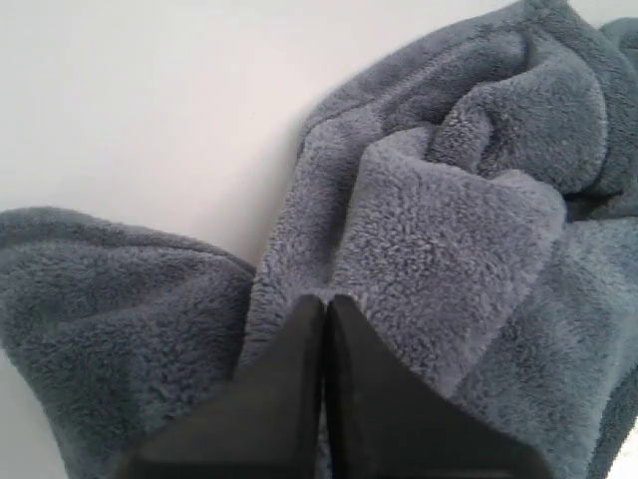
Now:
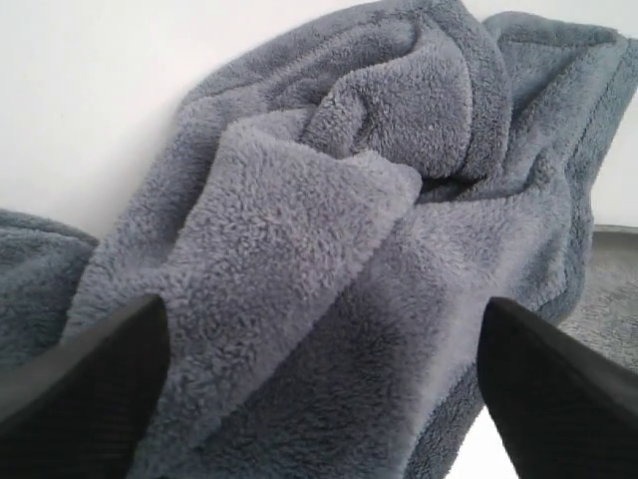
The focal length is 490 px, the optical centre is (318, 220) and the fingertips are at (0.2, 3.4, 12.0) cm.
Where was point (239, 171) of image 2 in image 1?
[395, 194]
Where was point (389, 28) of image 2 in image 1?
[498, 41]
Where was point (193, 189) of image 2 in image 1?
[331, 210]
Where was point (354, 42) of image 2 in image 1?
[464, 57]
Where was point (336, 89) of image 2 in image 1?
[460, 106]
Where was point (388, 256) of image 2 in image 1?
[548, 278]
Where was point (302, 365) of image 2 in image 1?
[471, 387]
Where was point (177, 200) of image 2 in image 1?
[320, 221]
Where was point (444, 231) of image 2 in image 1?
[600, 251]
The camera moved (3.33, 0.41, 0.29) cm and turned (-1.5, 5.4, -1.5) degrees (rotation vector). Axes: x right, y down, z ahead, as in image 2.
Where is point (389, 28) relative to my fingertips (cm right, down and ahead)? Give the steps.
Match in image 1: (498, 41)
Lens distortion: small
Without the rotation = (498, 41) rotated by (1.5, -5.4, 1.5) degrees = (453, 36)
Shift in x = 453 - 389 = 64 px
Pixels from centre = 453 - 318 = 135 px
Depth = (focal length × move right - pixels from centre × move ahead) / shift = (490 × 3.33 - 135 × 0.29) / 64 = (1631.7 - 39.15) / 64 = 1592.55 / 64 = 24.9 cm
Right of the camera = (x - centre x) × depth / focal length = (389 - 318) × 24.9 / 490 = 3.6 cm
Down from the camera = (y - centre y) × depth / focal length = (28 - 220) × 24.9 / 490 = -9.8 cm
Offset = (right, down, depth) - fingertips = (3.6, -9.8, 24.9) - (0.2, 3.4, 12.0) = (3.4, -13.2, 12.9) cm
If I closed now, would that point be between the fingertips? no
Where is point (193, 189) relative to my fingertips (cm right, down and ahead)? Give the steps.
Match in image 1: (331, 210)
Lens distortion: small
Without the rotation = (331, 210) rotated by (1.5, -5.4, 1.5) degrees = (285, 197)
Shift in x = 285 - 193 = 92 px
Pixels from centre = 285 - 318 = -33 px
Depth = (focal length × move right - pixels from centre × move ahead) / shift = (490 × 3.33 - (-33) × 0.29) / 92 = (1631.7 - (-9.57)) / 92 = 1641.27 / 92 = 17.8 cm
Right of the camera = (x - centre x) × depth / focal length = (193 - 318) × 17.8 / 490 = -4.5 cm
Down from the camera = (y - centre y) × depth / focal length = (189 - 220) × 17.8 / 490 = -1.1 cm
Offset = (right, down, depth) - fingertips = (-4.5, -1.1, 17.8) - (0.2, 3.4, 12.0) = (-4.7, -4.5, 5.8) cm
If I closed now, would that point be between the fingertips? no
